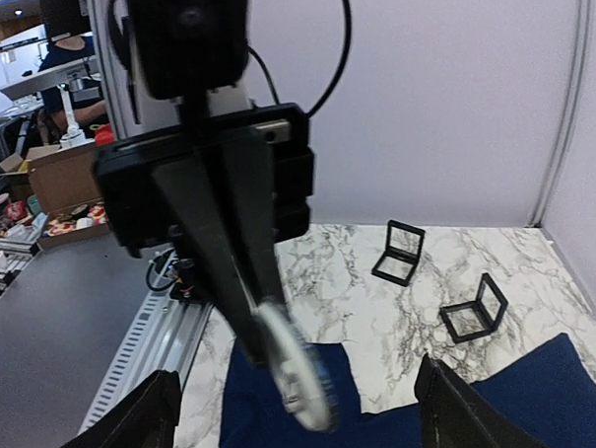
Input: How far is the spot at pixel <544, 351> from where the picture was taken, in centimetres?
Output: 41.2 centimetres
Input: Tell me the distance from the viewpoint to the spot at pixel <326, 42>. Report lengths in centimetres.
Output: 58.0 centimetres
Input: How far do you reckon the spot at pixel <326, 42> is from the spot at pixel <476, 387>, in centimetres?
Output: 62.7 centimetres
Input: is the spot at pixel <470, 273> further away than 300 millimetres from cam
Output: yes
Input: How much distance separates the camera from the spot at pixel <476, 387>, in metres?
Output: 0.385 metres
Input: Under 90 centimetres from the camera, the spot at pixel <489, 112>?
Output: yes
